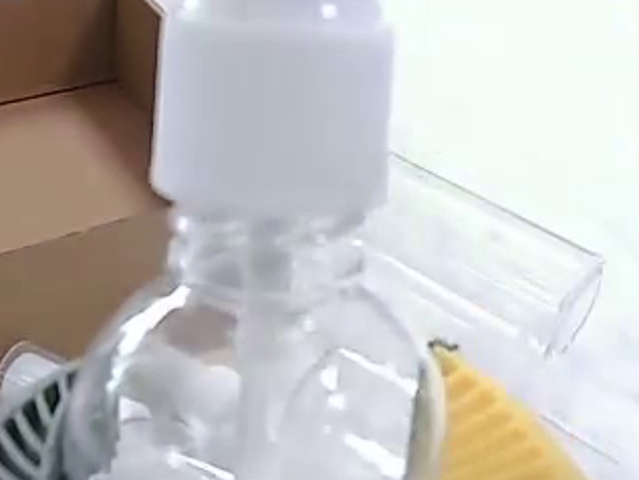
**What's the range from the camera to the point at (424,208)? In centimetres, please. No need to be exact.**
about 41 centimetres

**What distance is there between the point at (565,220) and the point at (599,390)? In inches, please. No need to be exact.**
about 4 inches

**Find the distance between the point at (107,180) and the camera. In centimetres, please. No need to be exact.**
about 39 centimetres

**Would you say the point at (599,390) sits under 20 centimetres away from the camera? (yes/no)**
no

